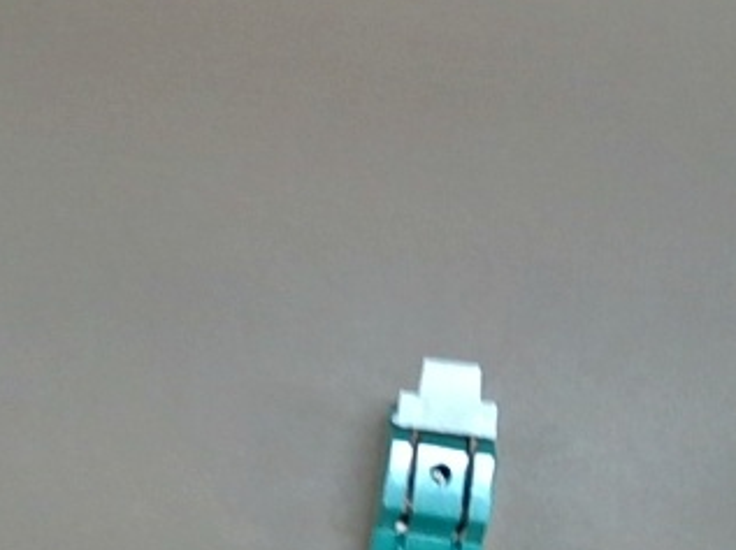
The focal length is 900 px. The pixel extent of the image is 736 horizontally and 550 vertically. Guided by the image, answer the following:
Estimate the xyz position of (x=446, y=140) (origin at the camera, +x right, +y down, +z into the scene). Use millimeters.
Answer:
(37, -64, 438)

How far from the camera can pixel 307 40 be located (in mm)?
454

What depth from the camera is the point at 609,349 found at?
406 millimetres

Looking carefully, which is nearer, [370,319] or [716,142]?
[370,319]

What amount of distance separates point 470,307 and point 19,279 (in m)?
0.207

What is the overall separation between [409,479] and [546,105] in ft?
0.675

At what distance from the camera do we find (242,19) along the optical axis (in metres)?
0.458

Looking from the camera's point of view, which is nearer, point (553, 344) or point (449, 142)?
point (553, 344)

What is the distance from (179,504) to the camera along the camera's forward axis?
1.233 feet

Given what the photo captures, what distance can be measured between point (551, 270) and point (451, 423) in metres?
0.109

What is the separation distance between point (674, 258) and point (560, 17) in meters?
0.136

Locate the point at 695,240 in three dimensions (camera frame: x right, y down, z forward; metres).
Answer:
(0.151, -0.016, 0.425)

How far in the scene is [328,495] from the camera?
0.379 meters

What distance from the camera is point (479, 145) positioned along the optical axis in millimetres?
438

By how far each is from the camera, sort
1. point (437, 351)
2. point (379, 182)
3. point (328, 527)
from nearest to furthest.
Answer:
1. point (328, 527)
2. point (437, 351)
3. point (379, 182)

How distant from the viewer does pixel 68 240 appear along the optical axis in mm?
415

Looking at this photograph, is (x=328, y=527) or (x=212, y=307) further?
(x=212, y=307)

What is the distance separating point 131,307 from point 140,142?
8.4 centimetres

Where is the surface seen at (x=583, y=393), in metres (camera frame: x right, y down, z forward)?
(0.094, 0.052, 0.399)

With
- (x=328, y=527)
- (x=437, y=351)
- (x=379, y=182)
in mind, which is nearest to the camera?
(x=328, y=527)

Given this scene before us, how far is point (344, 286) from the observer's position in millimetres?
412

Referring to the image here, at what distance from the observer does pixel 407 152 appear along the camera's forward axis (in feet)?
1.429

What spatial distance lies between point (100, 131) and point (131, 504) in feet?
0.593
